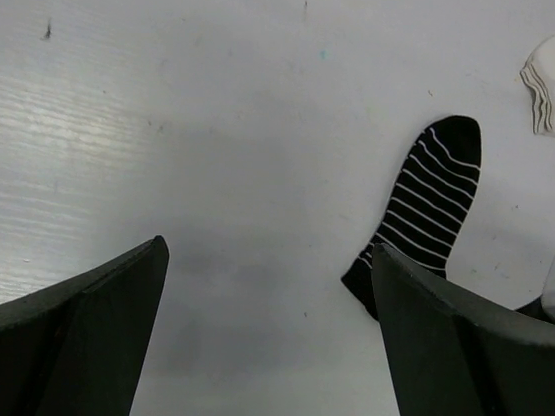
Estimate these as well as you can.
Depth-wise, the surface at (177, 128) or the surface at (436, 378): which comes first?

the surface at (436, 378)

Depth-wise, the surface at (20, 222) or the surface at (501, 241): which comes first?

the surface at (20, 222)

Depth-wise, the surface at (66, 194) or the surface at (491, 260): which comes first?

the surface at (66, 194)

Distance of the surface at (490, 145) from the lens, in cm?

35.1 cm

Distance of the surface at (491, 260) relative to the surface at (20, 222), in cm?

37.1 cm

